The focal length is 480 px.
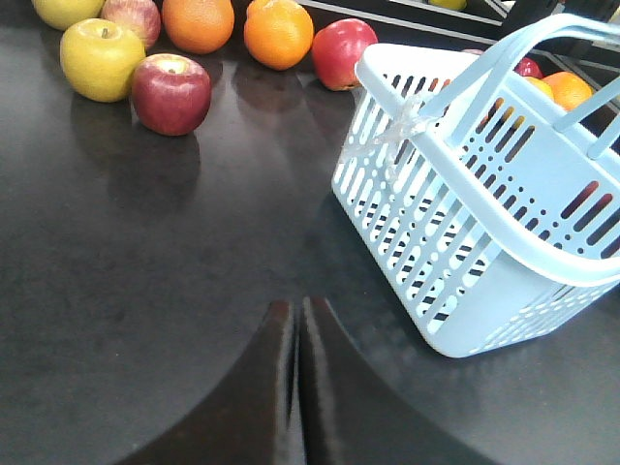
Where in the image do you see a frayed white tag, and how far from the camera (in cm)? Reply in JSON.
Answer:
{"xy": [387, 136], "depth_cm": 35.5}

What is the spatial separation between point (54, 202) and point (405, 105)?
29.4 cm

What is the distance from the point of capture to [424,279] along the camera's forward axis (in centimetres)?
40.8

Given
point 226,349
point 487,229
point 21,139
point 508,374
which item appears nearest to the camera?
point 487,229

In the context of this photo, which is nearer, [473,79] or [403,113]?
[473,79]

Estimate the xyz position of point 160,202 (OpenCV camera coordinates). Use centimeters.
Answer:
(-12.6, -0.7, 43.6)

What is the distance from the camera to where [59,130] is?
46.7 cm

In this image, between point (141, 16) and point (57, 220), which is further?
point (141, 16)

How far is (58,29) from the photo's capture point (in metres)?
0.59

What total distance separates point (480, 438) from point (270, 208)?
263mm

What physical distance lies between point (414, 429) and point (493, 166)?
0.50 m

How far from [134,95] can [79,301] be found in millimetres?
229

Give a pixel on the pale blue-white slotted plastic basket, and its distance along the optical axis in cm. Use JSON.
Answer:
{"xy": [466, 262], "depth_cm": 33.3}

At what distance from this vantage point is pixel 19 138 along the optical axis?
1.456ft

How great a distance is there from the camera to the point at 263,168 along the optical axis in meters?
0.52

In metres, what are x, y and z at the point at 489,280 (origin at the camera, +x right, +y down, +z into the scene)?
(0.131, 0.048, 0.331)

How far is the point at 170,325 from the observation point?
1.145ft

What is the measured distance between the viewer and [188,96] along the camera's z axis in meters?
0.47

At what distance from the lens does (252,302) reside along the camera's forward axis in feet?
1.27
